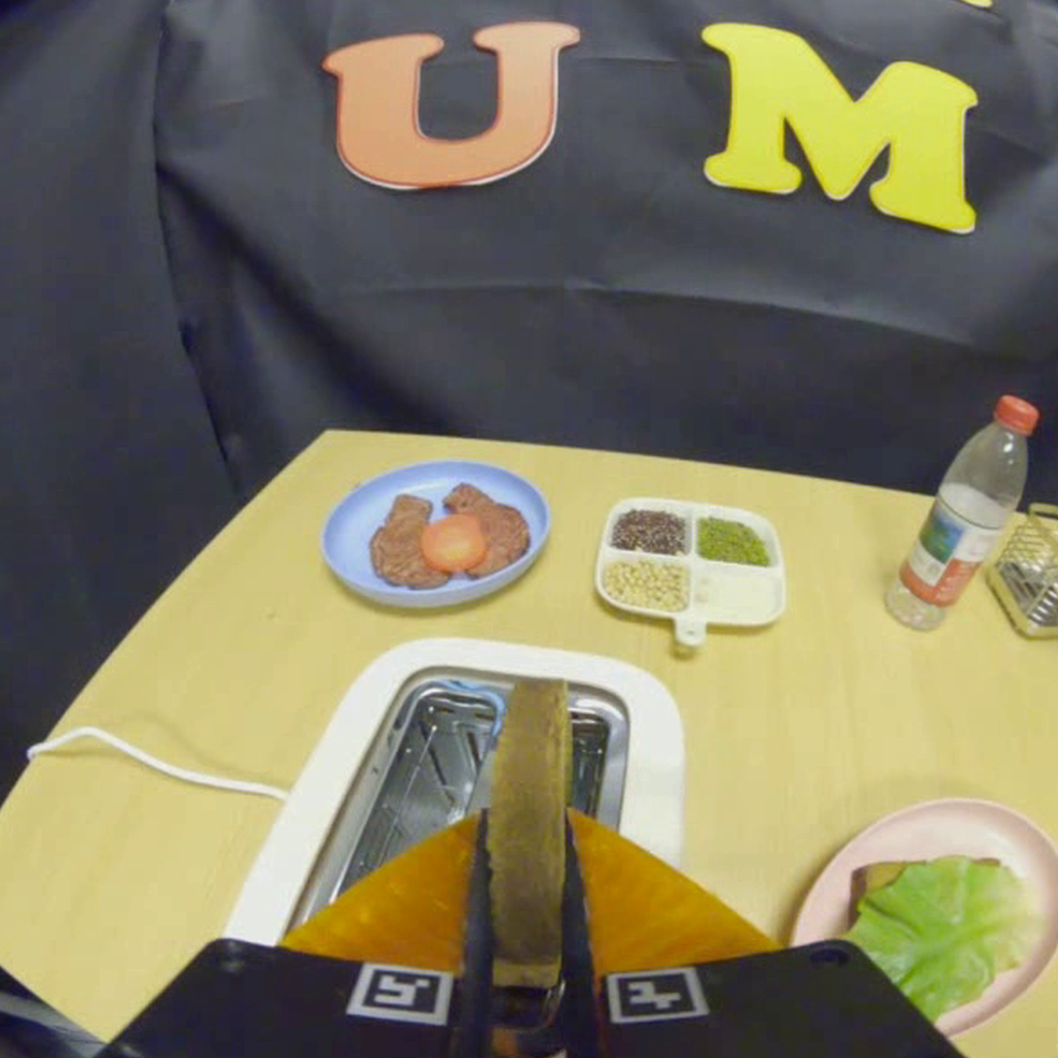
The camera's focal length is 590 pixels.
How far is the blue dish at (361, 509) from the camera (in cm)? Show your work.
Real span ≈ 20.1 cm
Opposite edges: (322, 548), (549, 520)
Span in pixels = √((549 - 322)² + (548 - 520)²) = 229 px
Depth = focal length · real span / span in pixels = 590 · 20.1 / 229 = 51.8 cm
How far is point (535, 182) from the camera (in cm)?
54.7
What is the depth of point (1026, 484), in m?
0.689
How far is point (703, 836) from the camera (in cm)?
30.0
